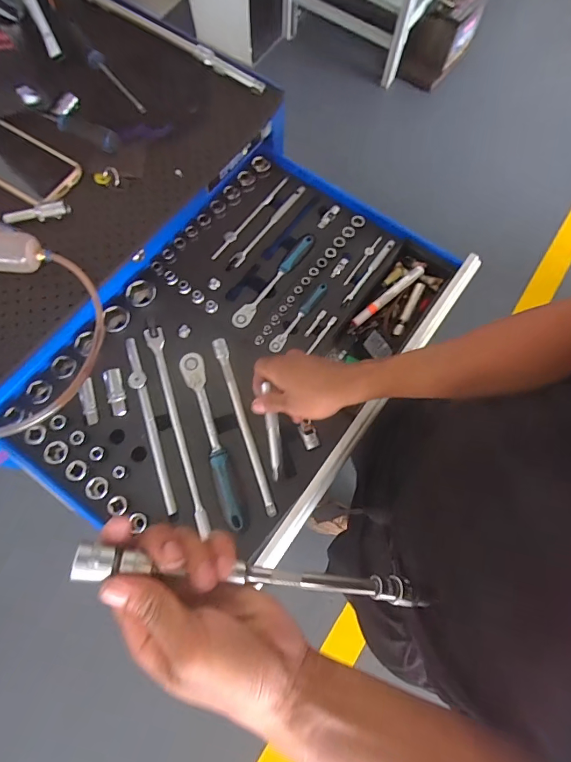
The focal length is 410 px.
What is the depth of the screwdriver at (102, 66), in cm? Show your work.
Opposite edges: (68, 25), (144, 115)
Actual size across the line of sight ≈ 17.3 cm
Apparent size = sqrt((144 - 68)^2 + (115 - 25)^2) = 118 px
Distance = focal length * actual size / apparent size = 410 * 17.3 / 118 = 60.1 cm
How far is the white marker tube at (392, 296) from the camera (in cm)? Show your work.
Opposite edges: (352, 326), (424, 265)
Actual size across the line of sight ≈ 14.3 cm
Apparent size = sqrt((424 - 352)^2 + (326 - 265)^2) = 94 px
Distance = focal length * actual size / apparent size = 410 * 14.3 / 94 = 62.4 cm
